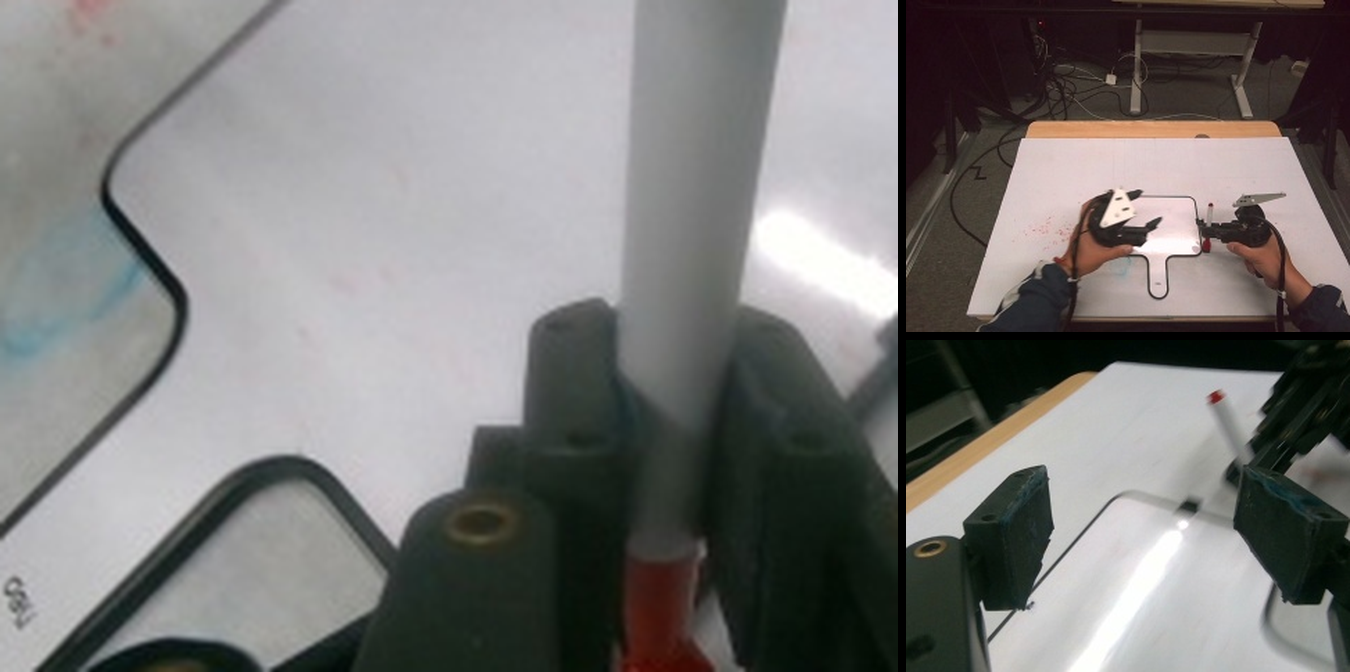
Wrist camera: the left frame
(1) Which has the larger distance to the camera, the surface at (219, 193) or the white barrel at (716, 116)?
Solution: surface at (219, 193)
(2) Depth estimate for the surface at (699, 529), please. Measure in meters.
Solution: 0.091
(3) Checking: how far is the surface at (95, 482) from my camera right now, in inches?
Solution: 8.0
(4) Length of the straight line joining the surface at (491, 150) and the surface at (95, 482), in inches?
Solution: 4.2
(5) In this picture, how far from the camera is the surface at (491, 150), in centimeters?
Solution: 19.8
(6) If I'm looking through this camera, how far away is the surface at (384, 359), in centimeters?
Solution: 18.2
